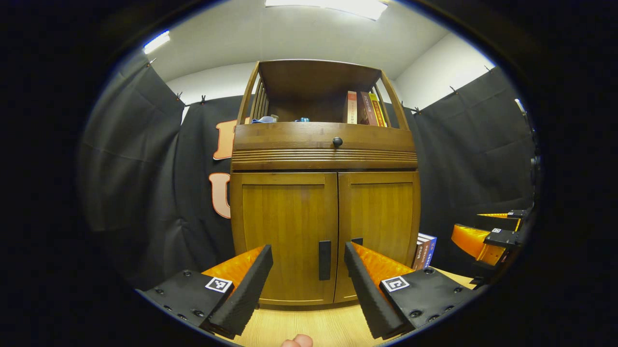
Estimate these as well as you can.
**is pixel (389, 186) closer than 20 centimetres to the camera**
nope

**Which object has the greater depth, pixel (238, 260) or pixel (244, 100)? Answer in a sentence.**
Pixel (244, 100) is more distant.

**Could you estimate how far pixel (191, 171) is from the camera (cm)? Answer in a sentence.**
Its depth is about 81.4 centimetres.

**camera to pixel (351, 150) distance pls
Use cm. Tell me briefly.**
About 41.0 centimetres from the camera.

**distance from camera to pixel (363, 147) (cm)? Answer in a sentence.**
The depth is 41.4 centimetres.

